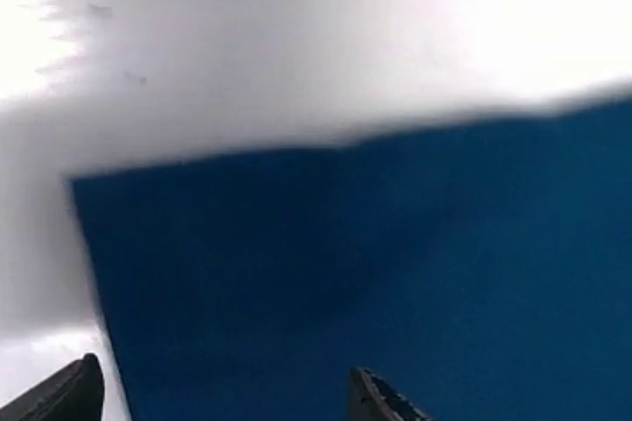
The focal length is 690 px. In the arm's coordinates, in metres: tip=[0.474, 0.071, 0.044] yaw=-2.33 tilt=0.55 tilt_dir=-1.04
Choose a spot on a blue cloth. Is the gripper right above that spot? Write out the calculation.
Blue cloth: pixel (578, 283)
Going straight down, the gripper lands at: (207, 324)
Gap right in the image: about 0.103 m
Gap up in the image: about 0.007 m
Image right, in the arm's axes = (cos(yaw), sin(yaw)) = (cos(-2.33), sin(-2.33)) = (-0.688, -0.725)
Image up, in the arm's axes = (-sin(yaw), cos(yaw)) = (0.725, -0.688)
Move = gap right * image right + gap up * image up = 0.103 * (-0.688, -0.725) + 0.007 * (0.725, -0.688) = (-0.066, -0.079) m
New position = tip + move = (0.474, 0.071) + (-0.066, -0.079) = (0.408, -0.008) m
Distance to move = sqrt((-0.066)^2 + (-0.079)^2) = 0.103 m
Lined up (within 0.02 m)? 0.103 >= 0.02, so no
